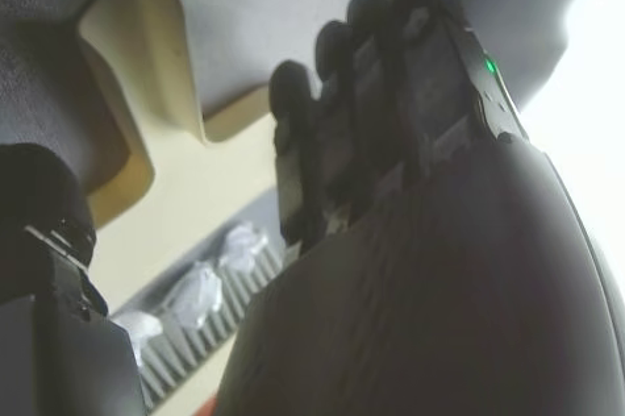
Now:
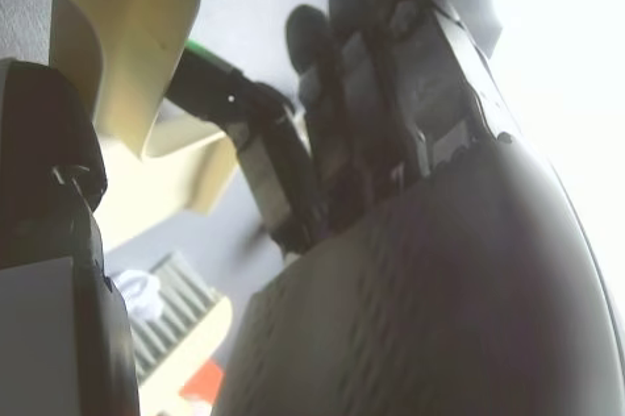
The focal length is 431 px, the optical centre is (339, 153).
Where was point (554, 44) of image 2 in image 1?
[614, 64]
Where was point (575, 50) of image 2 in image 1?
out of view
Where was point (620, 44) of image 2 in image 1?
out of view
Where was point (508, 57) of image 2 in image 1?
[569, 74]
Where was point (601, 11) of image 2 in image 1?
out of view
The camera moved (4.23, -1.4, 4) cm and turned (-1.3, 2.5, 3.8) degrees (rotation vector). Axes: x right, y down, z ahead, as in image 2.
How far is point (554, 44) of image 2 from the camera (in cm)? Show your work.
In image 1: (614, 64)
Lens distortion: small
Corrected for the turn = (614, 64) rotated by (1.3, -2.5, -3.8) degrees = (583, 39)
Disparity in x = 583 - 554 = 29 px
Pixels from centre = 583 - 339 = 244 px
Depth = (focal length · move right - pixels from centre · move ahead) / disparity = (431 · 4.23 - 244 · 4) / 29 = (1823.13 - 976) / 29 = 847.13 / 29 = 29.2 cm
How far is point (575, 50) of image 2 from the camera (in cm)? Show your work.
In image 1: out of view, so can't triangulate
Depth by eye ≈ 28.6 cm
